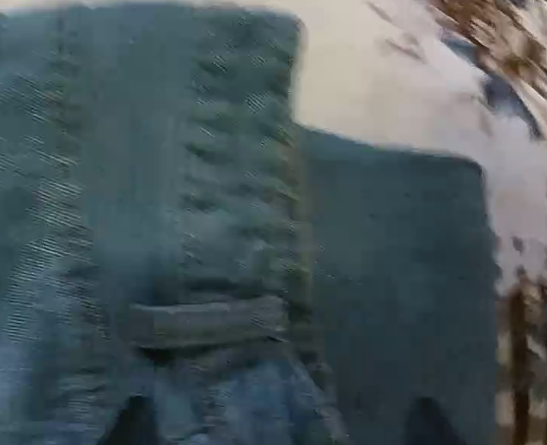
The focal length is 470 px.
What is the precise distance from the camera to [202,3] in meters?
0.235

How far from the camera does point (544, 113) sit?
313mm

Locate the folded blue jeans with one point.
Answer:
(32, 259)

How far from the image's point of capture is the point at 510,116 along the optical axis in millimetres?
291

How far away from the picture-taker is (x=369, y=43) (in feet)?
0.870

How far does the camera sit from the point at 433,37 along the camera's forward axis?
0.294m

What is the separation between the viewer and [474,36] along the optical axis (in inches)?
12.51

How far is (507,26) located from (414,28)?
0.133 meters

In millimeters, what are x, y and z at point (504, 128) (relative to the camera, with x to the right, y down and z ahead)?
(154, -67, 282)

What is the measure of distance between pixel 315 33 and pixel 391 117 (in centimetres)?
6.6

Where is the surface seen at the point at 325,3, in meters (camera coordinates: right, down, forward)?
(0.032, -0.139, 0.268)

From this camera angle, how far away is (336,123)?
22.9 centimetres

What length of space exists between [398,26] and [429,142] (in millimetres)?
94

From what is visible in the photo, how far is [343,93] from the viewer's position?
0.240 m
